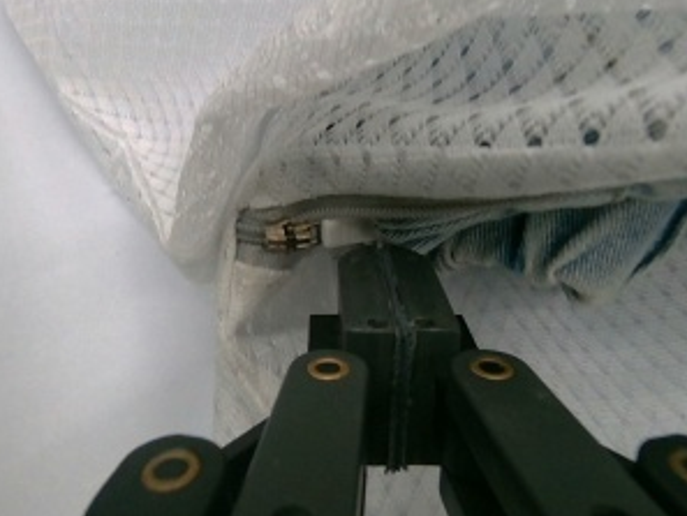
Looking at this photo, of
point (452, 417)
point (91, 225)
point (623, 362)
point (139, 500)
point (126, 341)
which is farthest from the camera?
point (91, 225)

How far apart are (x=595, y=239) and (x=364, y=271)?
55 millimetres

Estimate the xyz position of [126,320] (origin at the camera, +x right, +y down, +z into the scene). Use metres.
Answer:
(-0.063, 0.018, 0.143)

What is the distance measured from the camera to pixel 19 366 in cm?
13.6

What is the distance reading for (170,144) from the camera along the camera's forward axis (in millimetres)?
172

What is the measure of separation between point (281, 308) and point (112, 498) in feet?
0.212

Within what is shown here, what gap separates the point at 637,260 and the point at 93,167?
16.9cm

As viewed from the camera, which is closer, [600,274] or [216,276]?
[600,274]

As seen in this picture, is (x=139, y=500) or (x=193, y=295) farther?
(x=193, y=295)

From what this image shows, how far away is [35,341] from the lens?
0.459 ft

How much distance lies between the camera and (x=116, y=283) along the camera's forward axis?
0.489 ft

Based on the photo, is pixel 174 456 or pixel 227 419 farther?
pixel 227 419

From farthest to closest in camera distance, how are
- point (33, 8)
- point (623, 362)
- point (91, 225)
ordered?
point (33, 8) → point (91, 225) → point (623, 362)

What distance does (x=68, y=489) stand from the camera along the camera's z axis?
0.119m

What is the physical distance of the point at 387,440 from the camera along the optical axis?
8.1 centimetres

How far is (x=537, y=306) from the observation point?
0.123 m

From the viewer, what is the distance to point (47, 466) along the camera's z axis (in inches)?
4.81

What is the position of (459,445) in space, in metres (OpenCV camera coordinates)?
(0.017, 0.027, 0.073)

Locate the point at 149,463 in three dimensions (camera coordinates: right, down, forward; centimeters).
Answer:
(-2.3, 2.4, 5.9)

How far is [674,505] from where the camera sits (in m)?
0.054

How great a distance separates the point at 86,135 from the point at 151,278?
0.226 ft

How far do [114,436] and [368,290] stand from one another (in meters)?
0.082

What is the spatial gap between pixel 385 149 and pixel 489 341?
0.057 m
